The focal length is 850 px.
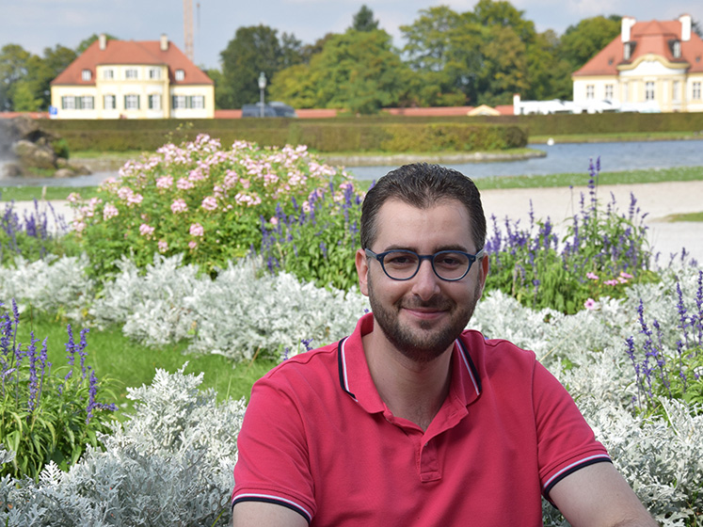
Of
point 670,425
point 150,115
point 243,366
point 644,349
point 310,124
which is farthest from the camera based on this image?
point 150,115

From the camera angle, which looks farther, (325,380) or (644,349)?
(644,349)

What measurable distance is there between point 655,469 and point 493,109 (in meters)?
64.5

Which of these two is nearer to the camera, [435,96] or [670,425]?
[670,425]

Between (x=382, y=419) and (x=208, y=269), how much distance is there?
489 cm

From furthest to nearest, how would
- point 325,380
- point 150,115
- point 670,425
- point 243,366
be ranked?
point 150,115 > point 243,366 > point 670,425 > point 325,380

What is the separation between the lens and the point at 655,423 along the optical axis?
2902 mm

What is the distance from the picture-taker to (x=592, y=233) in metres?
6.02

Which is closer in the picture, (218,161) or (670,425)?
(670,425)

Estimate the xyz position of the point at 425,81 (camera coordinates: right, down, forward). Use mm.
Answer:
(5818, -14305, 67171)

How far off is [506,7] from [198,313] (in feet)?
254

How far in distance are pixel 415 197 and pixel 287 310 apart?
3280mm

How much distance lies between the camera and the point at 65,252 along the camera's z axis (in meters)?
7.22

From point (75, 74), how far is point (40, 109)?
9.12 metres

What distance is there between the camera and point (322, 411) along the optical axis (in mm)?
1722

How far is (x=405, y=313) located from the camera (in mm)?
1718

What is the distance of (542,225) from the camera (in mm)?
5822

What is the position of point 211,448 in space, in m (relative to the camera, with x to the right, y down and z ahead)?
(-0.47, 0.62, 2.81)

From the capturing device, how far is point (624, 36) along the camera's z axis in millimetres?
73061

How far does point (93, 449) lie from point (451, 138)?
29.6 meters

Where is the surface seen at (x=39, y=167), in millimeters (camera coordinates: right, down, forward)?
(-9029, -2790, 24118)

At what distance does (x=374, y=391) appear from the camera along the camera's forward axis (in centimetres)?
175

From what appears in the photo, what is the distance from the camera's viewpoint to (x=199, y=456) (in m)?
2.44
